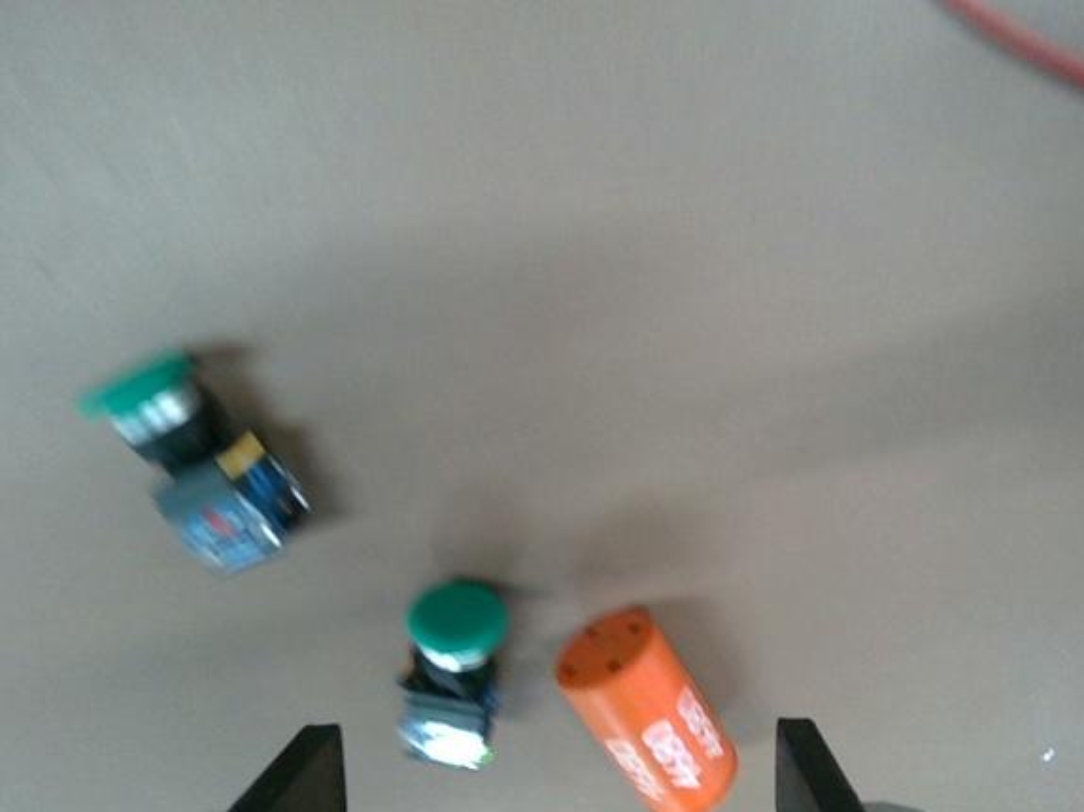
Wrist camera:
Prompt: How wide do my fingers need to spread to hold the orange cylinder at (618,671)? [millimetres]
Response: 43 mm

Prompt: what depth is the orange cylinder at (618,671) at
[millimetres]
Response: 280 mm

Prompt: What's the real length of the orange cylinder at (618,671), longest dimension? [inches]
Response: 3.5 in

